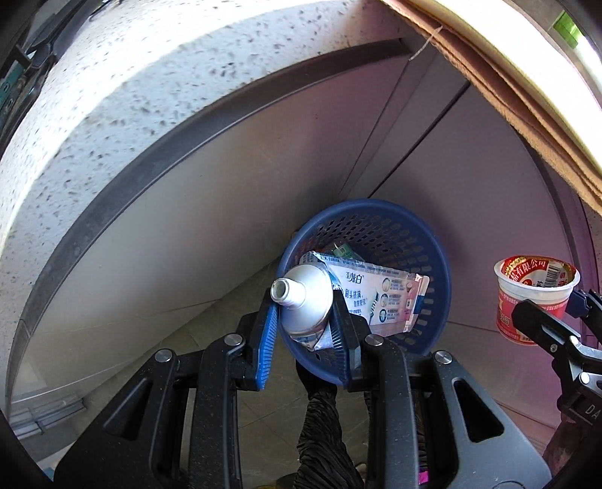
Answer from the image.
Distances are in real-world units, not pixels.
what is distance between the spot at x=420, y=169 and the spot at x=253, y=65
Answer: ~31cm
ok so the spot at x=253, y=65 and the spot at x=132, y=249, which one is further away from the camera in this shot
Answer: The spot at x=132, y=249, by depth.
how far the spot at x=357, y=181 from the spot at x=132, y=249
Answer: Around 44cm.
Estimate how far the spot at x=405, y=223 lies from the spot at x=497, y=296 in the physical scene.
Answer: Just about 22cm.
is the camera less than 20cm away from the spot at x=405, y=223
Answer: no
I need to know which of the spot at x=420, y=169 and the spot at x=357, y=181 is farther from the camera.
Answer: Probably the spot at x=357, y=181.
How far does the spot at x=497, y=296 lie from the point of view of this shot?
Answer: 27cm.
